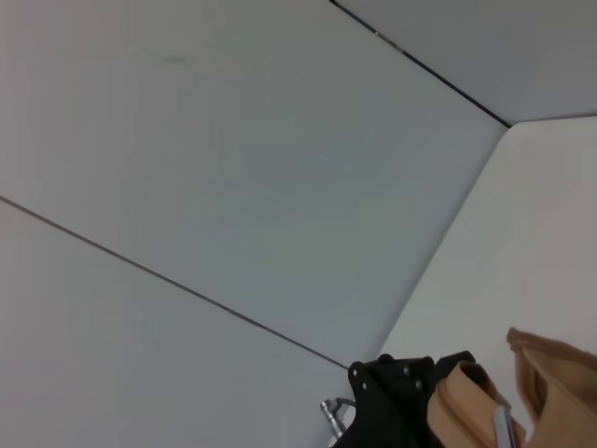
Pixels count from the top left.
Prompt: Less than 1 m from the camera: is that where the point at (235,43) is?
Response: yes

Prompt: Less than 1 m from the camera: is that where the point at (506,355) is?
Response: yes

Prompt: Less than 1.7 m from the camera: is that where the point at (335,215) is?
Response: yes

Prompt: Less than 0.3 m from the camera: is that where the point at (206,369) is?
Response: no

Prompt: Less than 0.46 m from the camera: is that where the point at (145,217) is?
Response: no

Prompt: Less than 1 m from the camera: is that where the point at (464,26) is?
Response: yes

